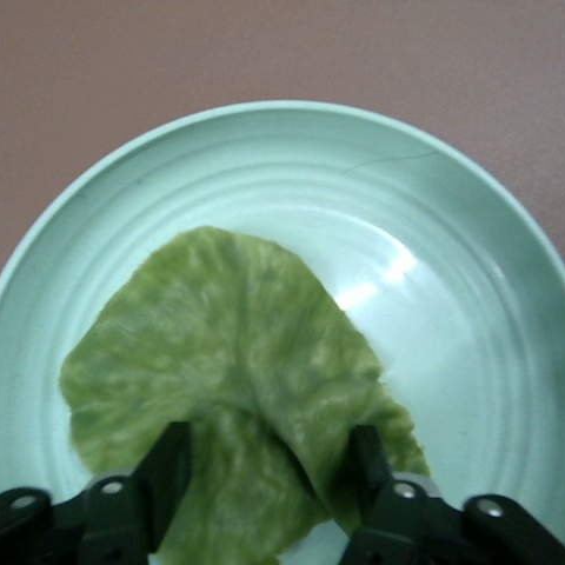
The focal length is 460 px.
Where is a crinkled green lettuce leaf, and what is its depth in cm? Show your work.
Position in the image: (225, 338)
Edges: (132, 278), (317, 523)
Apparent size = √((317 - 132)² + (523 - 278)²) = 307 px
Real size ≈ 10.2 cm
Distance = focal length × real size / apparent size = 460 × 10.2 / 307 = 15.3 cm
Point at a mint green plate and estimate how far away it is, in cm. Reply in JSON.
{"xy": [453, 283], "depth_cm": 16.8}
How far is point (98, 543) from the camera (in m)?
0.091
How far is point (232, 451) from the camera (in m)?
0.146
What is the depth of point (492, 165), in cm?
19.1
